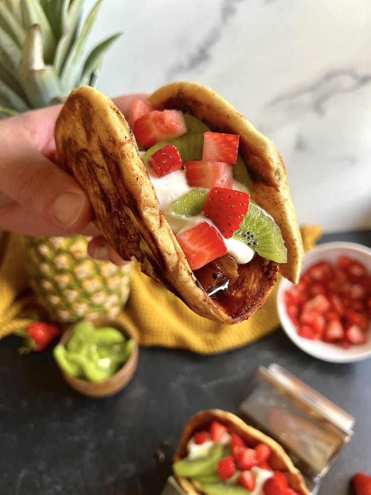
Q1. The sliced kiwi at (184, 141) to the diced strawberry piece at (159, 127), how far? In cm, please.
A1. 1.2 cm

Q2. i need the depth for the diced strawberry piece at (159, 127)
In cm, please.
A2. 23.4 cm

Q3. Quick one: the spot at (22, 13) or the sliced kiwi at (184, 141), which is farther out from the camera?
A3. the spot at (22, 13)

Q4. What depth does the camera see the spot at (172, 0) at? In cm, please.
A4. 31.0 cm

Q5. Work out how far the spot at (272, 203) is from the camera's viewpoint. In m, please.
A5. 0.220 m

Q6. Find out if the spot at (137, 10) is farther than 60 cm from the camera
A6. no

